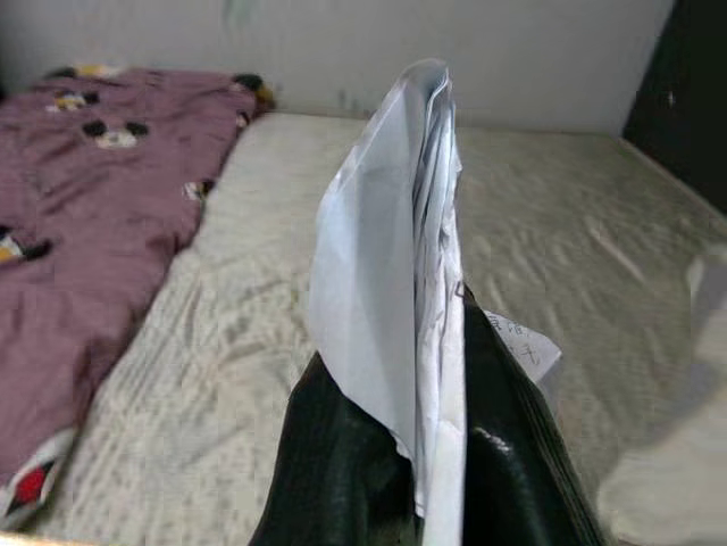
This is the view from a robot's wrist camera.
The range from the camera to the spot at column 161, row 242 is 72.7 cm.
The range from the camera to the spot at column 256, row 372 is 57.0 cm.
The range from the camera to the spot at column 231, row 181 is 95.9 cm.
The range from the camera to the spot at column 211, row 468 is 46.9 cm.
The range from the camera to the spot at column 149, row 123 is 108.8 cm.
The range from the camera to the spot at column 201, row 267 is 72.7 cm.
The camera sees the spot at column 450, row 138 at a depth of 8.6 cm.
